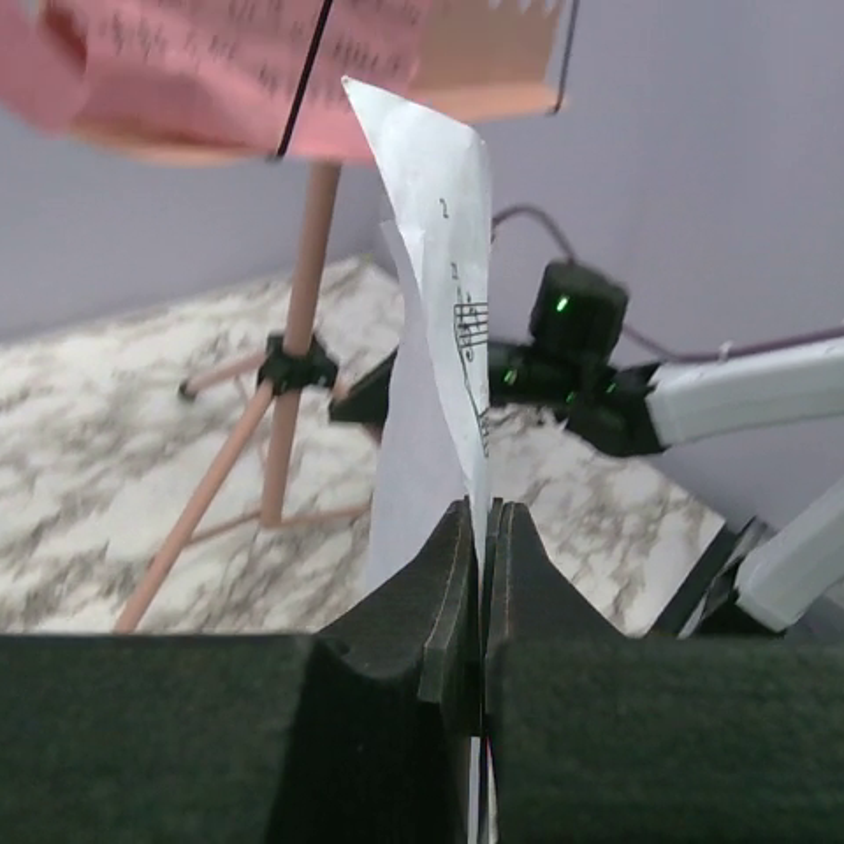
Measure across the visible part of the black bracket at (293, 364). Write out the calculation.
Actual size ≈ 5.6 cm
Opposite edges: (262, 364), (336, 364)
Apparent size = 336 − 262 = 74 px
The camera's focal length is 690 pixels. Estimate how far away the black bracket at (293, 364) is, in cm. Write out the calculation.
Distance = focal length × actual size ÷ apparent size = 690 × 5.6 ÷ 74 = 52.2 cm
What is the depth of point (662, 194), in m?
0.85
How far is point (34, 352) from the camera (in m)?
0.75
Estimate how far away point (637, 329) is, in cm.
93.7
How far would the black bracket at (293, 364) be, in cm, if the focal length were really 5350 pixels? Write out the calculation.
Distance = focal length × actual size ÷ apparent size = 5350 × 5.6 ÷ 74 = 404.9 cm
